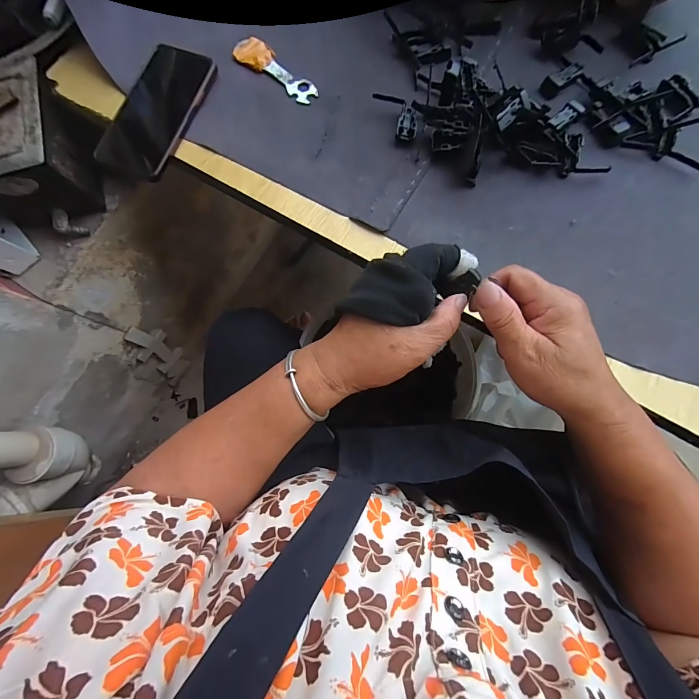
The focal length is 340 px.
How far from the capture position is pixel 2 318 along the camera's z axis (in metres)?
0.424

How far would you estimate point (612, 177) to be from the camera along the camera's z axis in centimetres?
35.6

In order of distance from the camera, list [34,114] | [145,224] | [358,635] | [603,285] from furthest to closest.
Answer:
[145,224], [34,114], [603,285], [358,635]

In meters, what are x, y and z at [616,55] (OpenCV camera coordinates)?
(0.306, -0.338, 0.390)

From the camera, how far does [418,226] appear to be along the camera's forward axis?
35.2cm

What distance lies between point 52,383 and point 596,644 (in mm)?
705

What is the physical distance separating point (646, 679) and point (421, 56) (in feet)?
1.818

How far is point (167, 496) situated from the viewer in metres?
0.241

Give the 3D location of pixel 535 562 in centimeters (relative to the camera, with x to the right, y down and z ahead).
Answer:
(12.8, 14.6, 23.3)

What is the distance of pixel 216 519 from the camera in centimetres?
25.6

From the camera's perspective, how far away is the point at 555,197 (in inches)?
14.09

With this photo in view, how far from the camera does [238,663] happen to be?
0.130 metres

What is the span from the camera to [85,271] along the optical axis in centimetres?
49.0

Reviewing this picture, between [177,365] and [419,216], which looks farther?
[177,365]

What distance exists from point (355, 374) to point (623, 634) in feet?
0.677

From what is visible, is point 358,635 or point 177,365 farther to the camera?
point 177,365

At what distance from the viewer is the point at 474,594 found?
0.210m

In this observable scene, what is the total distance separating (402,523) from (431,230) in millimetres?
274

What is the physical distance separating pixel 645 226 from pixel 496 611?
0.381m

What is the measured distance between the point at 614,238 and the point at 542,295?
7.93 inches

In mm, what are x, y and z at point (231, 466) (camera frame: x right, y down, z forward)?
(-86, 86, 249)

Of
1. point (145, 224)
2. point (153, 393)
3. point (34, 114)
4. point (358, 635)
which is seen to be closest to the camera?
point (358, 635)
